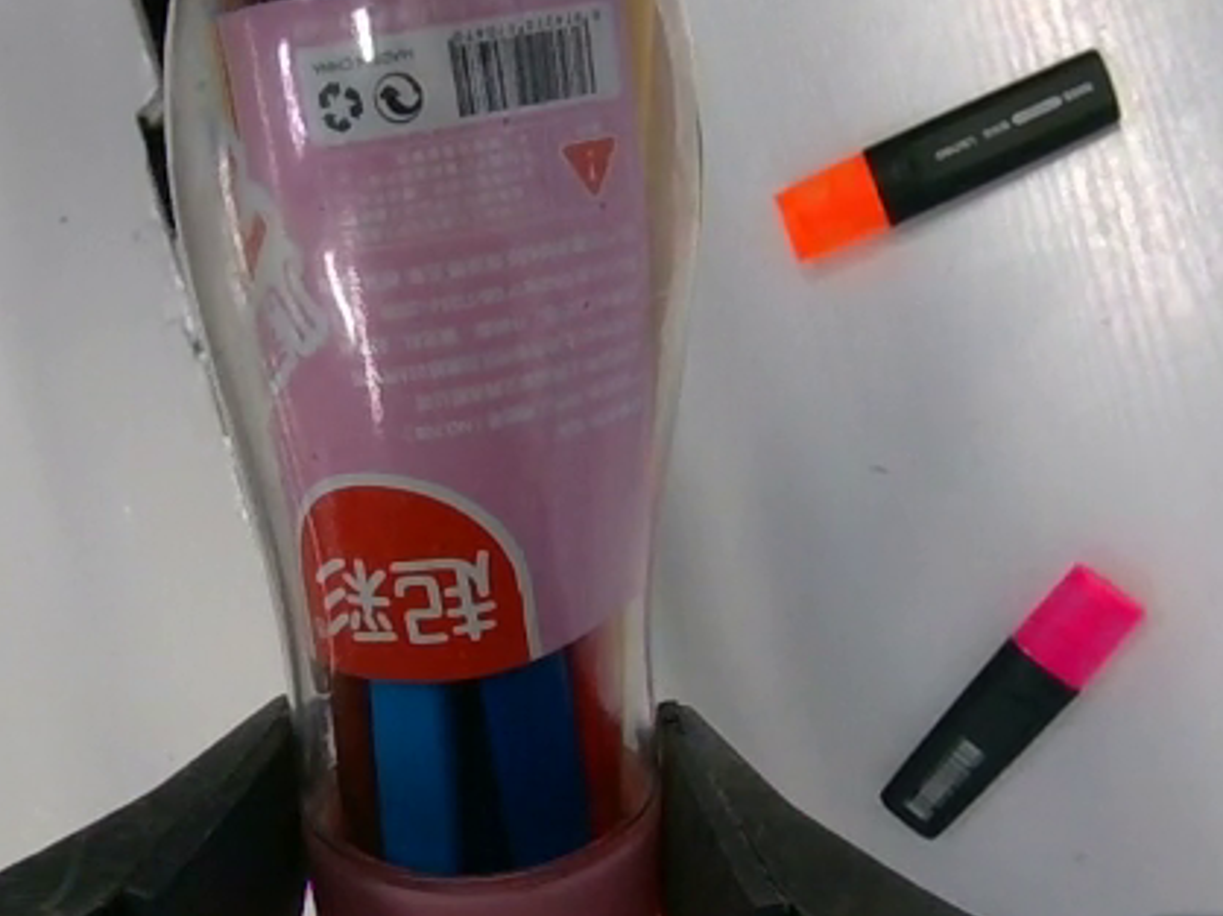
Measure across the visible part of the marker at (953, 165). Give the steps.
Actual span ~ 2.4 cm
Edges: (933, 121), (965, 190)
Span in pixels = sqrt((965 - 933)**2 + (190 - 121)**2) = 76 px
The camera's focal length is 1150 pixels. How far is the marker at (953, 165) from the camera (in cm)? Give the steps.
Distance from the camera = focal length * actual span / span in pixels = 1150 * 2.4 / 76 = 36.3 cm
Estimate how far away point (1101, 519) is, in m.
0.367
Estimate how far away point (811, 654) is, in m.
0.414
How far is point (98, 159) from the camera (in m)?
0.533
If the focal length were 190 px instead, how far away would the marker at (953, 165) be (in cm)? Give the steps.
Distance from the camera = focal length * actual span / span in pixels = 190 * 2.4 / 76 = 6.0 cm
